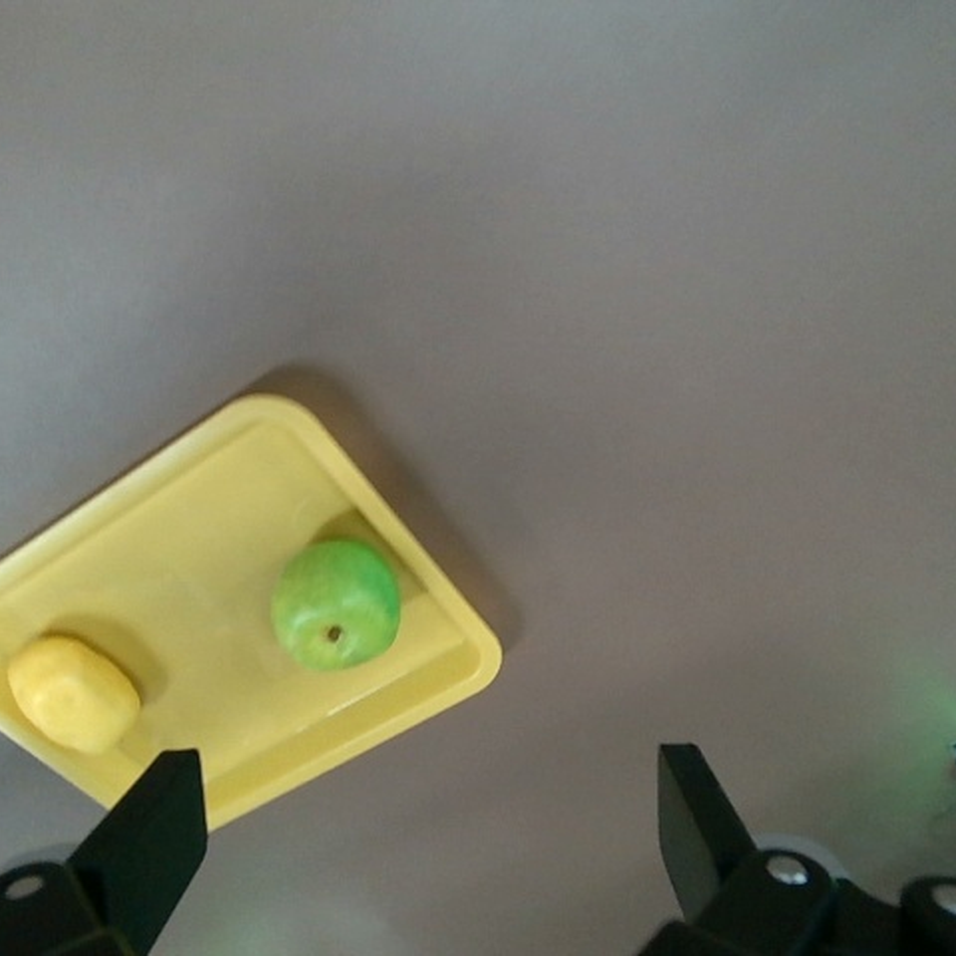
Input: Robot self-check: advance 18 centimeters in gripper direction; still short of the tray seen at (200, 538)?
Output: Yes.
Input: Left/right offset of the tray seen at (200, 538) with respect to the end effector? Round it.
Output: I'd say 17 centimeters to the left.
